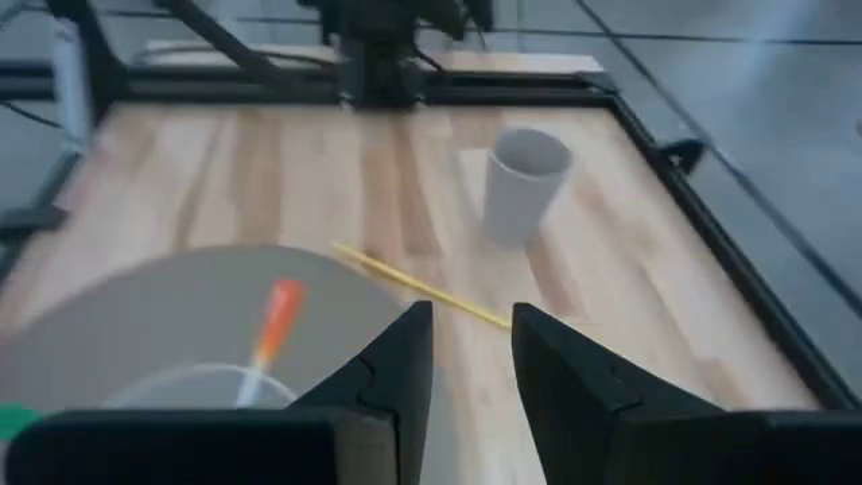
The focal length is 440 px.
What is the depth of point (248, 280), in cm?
41.3
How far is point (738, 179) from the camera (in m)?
2.101
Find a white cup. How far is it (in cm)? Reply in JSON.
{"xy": [528, 182], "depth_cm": 40.8}
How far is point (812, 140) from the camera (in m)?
2.404
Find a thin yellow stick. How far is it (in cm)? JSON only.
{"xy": [419, 286], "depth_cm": 42.9}
